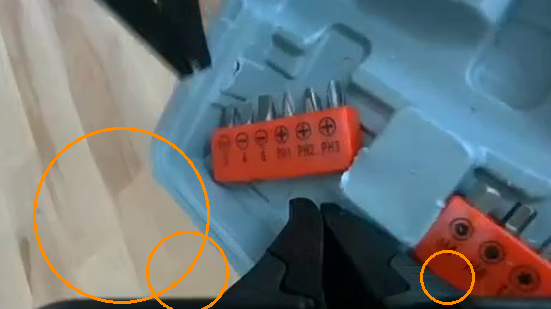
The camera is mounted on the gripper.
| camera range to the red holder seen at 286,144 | 11.1cm |
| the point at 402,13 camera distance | 10.2cm |
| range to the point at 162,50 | 9.0cm |
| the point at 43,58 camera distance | 23.0cm |
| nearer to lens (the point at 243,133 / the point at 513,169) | The point at 513,169 |
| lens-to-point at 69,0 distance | 21.8cm |
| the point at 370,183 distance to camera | 9.5cm |
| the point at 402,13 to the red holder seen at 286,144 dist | 4.7cm |
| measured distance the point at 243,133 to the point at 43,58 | 17.5cm |
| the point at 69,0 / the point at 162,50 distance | 16.7cm |
